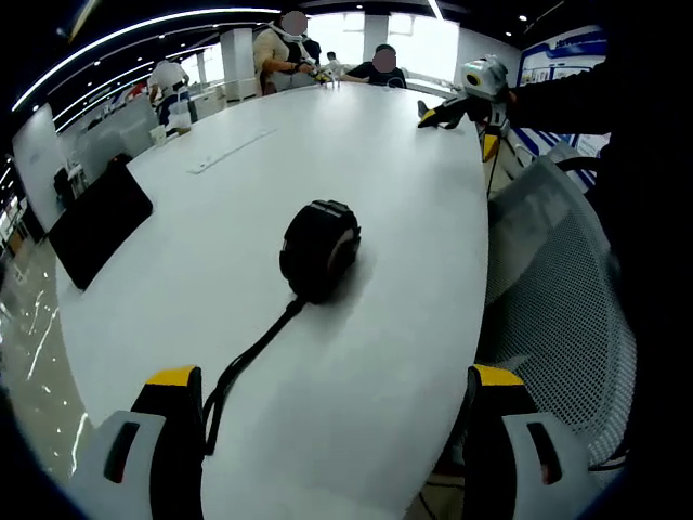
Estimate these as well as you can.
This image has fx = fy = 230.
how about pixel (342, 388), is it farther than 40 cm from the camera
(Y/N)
N.
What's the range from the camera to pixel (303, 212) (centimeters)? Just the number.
19.0
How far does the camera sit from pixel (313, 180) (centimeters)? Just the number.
38.9
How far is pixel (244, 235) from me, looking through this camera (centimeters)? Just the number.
29.8
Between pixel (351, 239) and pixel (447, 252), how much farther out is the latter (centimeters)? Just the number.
7.1
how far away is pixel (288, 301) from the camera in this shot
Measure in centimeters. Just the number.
23.4
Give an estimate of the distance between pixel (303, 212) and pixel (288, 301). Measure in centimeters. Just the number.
9.7
